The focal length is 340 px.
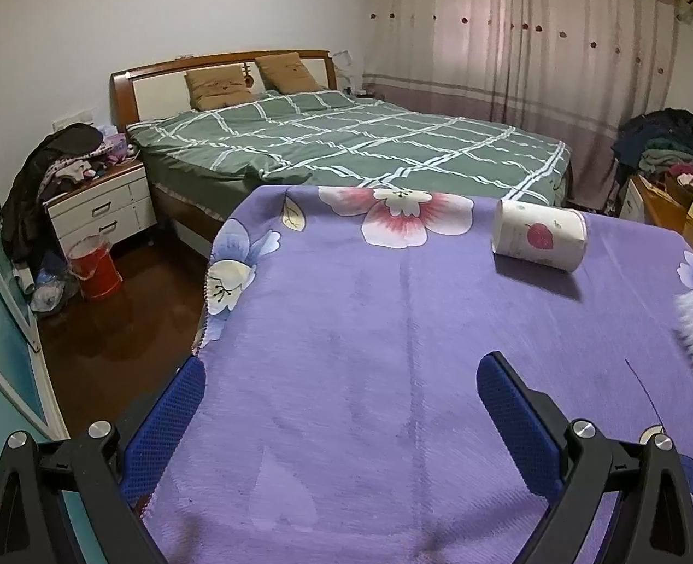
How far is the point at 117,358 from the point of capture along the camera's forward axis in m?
1.078

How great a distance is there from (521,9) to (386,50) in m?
1.433

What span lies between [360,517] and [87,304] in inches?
67.85

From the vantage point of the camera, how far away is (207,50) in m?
1.761

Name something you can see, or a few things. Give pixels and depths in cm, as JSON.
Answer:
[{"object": "green checked cover", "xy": [351, 141], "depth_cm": 135.1}, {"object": "red bucket", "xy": [94, 267], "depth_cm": 122.0}, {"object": "white nightstand", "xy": [100, 207], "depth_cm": 132.8}]

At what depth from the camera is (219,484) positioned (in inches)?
5.26

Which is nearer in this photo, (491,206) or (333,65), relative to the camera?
(491,206)

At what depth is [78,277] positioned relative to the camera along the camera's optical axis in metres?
1.206

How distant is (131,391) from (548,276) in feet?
4.101

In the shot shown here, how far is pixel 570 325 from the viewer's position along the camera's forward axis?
0.226 metres

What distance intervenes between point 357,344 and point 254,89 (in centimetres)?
243.4

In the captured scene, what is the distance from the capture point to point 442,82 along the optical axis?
8.659 ft

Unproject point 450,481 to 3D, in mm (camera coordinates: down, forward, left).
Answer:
(98, 139, -51)

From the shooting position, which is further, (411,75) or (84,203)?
(411,75)

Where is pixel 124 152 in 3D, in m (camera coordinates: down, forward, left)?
(-0.705, 1.459, 1.228)

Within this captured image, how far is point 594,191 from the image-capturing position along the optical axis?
2.189m

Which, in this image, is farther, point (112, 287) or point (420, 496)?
point (112, 287)

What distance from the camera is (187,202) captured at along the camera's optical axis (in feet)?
4.417
